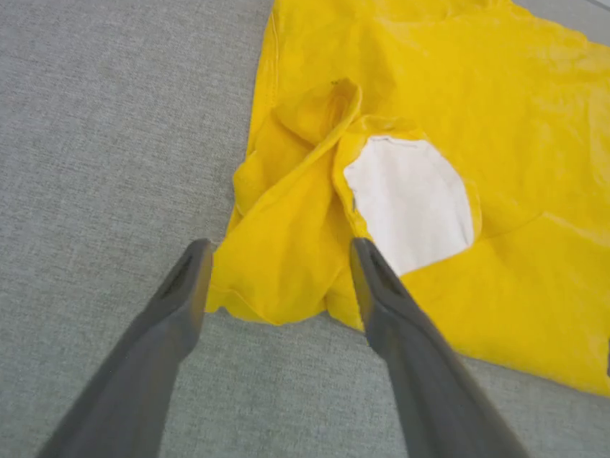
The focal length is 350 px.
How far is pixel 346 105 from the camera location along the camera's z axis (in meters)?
0.159

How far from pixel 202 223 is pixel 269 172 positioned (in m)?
0.039

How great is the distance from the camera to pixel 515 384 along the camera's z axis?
172 millimetres

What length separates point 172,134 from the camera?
0.537 feet

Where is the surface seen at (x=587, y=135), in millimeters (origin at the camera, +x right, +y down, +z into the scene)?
(176, -59, 232)

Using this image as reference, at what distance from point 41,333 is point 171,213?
70mm

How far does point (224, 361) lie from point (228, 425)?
2.4 cm

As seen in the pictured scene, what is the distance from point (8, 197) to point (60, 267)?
4.0 cm

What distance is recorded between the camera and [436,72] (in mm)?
213

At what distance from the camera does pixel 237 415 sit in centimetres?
14.0

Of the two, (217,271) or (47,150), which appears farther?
(47,150)

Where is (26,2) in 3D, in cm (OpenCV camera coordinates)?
(-14.9, -12.2, 16.8)

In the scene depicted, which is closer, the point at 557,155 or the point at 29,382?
the point at 29,382

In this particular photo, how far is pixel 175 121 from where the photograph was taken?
166 millimetres

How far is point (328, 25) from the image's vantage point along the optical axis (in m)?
0.193

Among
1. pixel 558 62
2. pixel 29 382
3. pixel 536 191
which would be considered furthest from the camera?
pixel 558 62

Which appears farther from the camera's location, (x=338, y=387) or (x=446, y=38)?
(x=446, y=38)

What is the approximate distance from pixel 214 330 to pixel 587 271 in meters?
0.184

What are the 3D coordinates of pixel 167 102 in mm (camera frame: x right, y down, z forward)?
(-68, -63, 168)

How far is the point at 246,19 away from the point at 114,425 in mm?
207

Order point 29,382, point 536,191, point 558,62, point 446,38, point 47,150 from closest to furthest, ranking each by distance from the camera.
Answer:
point 29,382 < point 47,150 < point 536,191 < point 446,38 < point 558,62

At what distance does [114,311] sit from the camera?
137 millimetres

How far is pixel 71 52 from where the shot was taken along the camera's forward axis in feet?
0.538
